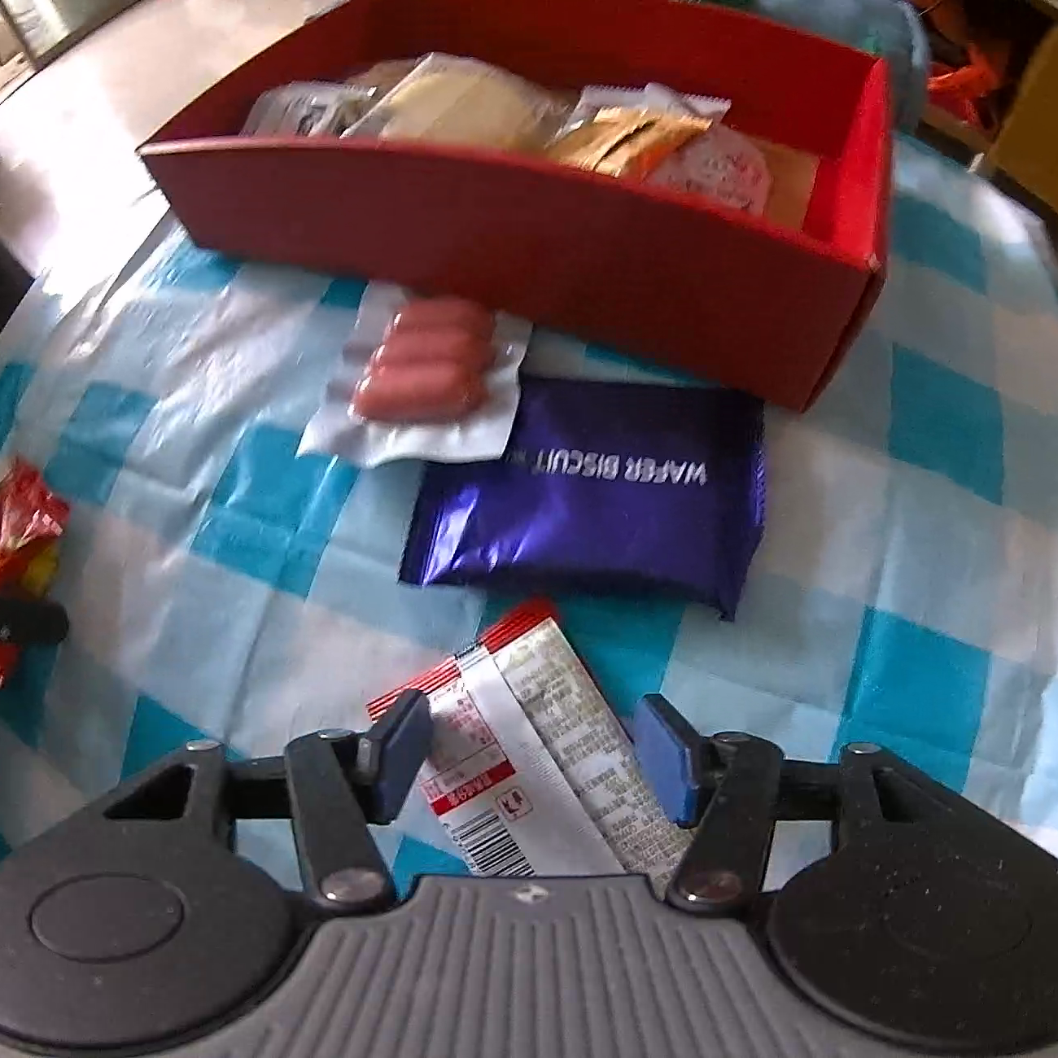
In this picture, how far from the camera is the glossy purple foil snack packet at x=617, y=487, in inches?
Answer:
It's roughly 6.7 inches from the lens.
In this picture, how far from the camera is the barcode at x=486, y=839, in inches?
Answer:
It's roughly 6.1 inches from the lens.
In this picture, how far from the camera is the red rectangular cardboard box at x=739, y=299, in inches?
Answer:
It's roughly 5.8 inches from the lens.
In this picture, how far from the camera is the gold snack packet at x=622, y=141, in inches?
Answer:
It's roughly 7.1 inches from the lens.
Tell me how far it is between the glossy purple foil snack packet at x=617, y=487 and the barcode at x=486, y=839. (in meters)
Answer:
approx 0.106 meters
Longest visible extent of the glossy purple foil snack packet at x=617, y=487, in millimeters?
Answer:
Estimated 101 millimeters.
